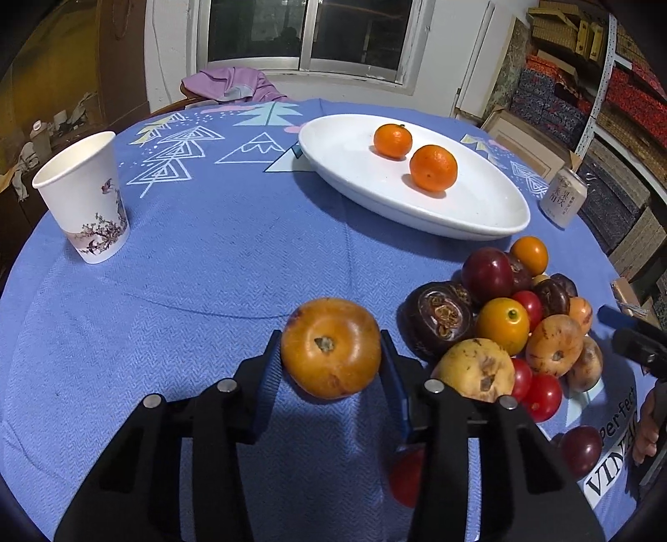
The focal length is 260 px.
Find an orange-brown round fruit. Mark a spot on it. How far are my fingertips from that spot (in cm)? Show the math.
Where the fingertips would meet: pixel (329, 341), depth: about 13.1 cm
Orange-brown round fruit: pixel (329, 343), depth: about 9.7 cm
Forward = object depth - fingertip depth = 9.7 - 13.1 = -3.4 cm
Right of the fingertips: about 0.0 cm
Down from the fingertips: about -0.8 cm
Total distance = sqrt(forward^2 + right^2 + down^2) = sqrt((-3.4)^2 + 0.0^2 + (-0.8)^2) = 3.5 cm
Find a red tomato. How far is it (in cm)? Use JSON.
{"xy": [526, 298], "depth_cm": 13.6}
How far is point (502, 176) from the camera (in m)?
0.26
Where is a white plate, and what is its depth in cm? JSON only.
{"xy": [482, 207], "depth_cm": 23.7}
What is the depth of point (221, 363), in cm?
11.5
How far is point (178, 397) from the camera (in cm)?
9.8
